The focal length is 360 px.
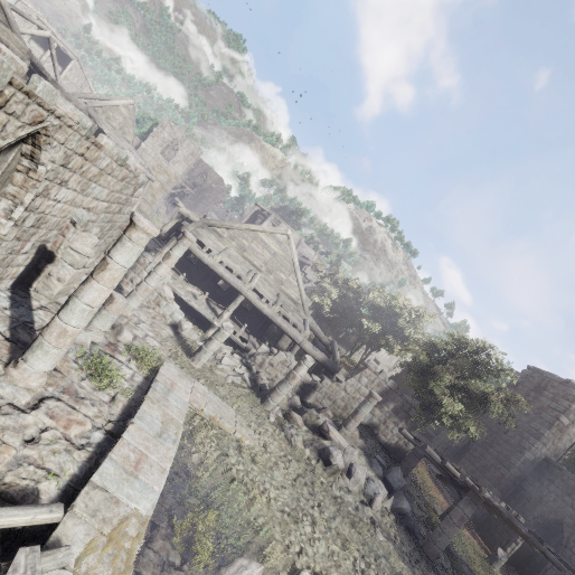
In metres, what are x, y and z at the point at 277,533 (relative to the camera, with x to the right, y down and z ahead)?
(-0.26, 6.33, 9.11)

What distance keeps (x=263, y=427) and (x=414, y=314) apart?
71.6 ft

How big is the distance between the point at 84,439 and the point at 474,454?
24.9 metres

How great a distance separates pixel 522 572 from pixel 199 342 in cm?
2264

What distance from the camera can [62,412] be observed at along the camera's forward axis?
271 inches

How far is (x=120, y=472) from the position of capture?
20.6ft

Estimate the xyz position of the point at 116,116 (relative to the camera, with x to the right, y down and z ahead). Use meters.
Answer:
(-14.65, -14.57, 30.49)

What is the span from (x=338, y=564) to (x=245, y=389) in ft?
23.3

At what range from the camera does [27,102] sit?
18.6 ft

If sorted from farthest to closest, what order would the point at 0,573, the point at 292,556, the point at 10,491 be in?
1. the point at 292,556
2. the point at 10,491
3. the point at 0,573

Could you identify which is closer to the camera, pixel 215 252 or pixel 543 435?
pixel 215 252

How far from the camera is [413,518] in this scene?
14.9 m

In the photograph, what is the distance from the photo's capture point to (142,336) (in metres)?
13.2

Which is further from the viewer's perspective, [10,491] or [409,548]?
[409,548]

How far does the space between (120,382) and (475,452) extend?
23730 mm

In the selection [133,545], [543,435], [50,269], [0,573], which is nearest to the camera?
[0,573]

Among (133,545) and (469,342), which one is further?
(469,342)

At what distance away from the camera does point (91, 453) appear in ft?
21.5

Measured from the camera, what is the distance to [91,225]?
10.6 m

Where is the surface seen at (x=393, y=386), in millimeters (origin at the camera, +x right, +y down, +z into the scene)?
(5401, 5105, 18458)

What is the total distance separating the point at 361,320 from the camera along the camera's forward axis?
31079mm

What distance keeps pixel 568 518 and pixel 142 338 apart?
75.0 ft

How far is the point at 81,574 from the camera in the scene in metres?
4.50
